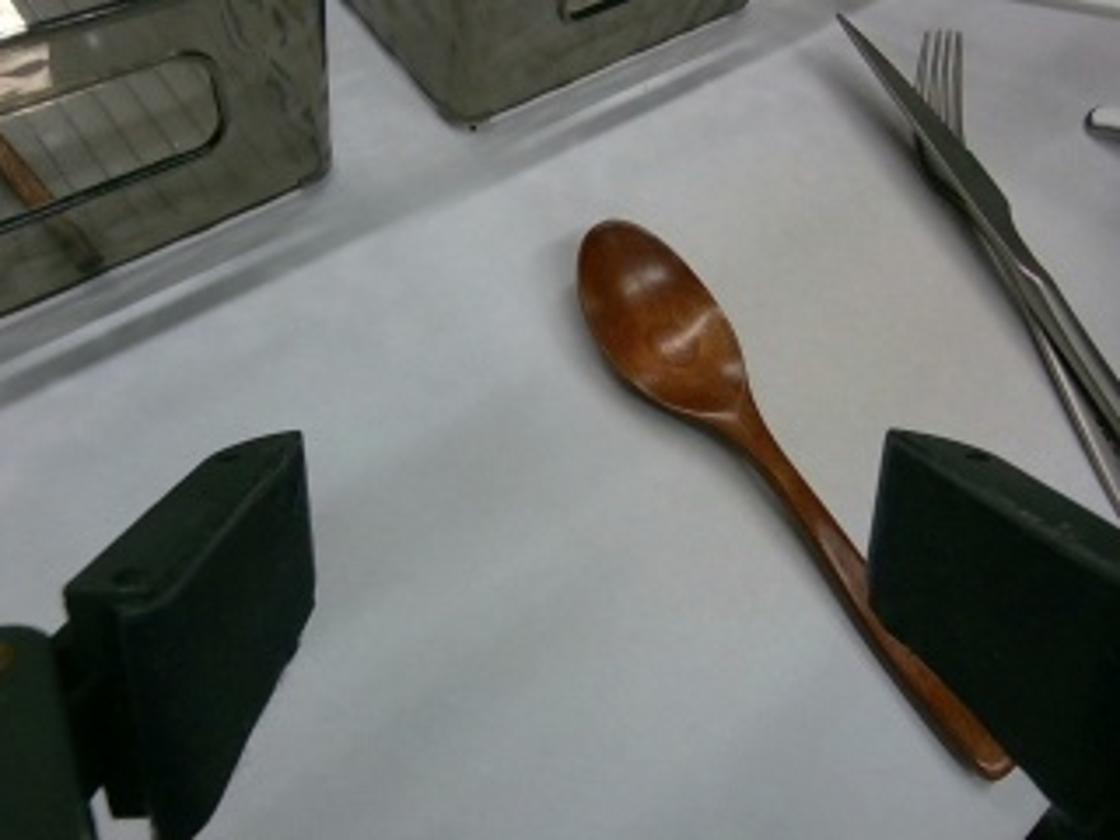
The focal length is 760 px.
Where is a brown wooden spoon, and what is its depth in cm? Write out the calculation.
Position in the image: (736, 411)
Endpoints: (589, 231), (973, 769)
Size in the image = √((973 − 589)² + (769 − 231)²) = 661 px
Physical size ≈ 17.9 cm
Depth = focal length × physical size ÷ size in the image = 760 × 17.9 ÷ 661 = 20.6 cm
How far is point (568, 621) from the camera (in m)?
0.20
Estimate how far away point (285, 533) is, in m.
0.09
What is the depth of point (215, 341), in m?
0.21
